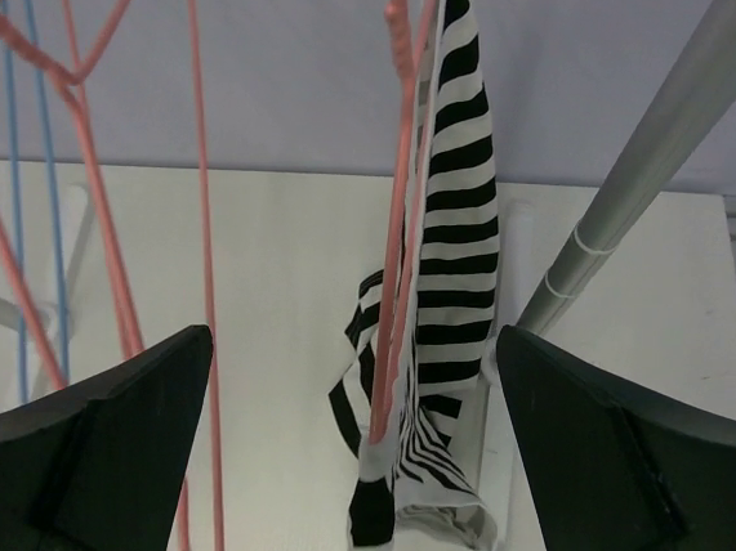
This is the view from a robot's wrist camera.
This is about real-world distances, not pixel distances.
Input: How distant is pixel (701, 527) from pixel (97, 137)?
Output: They're about 684 mm apart.
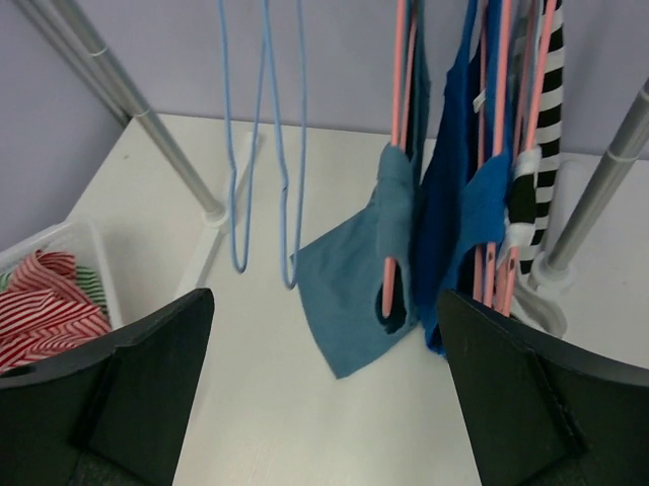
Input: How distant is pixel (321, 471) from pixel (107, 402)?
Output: They're about 470 mm apart.
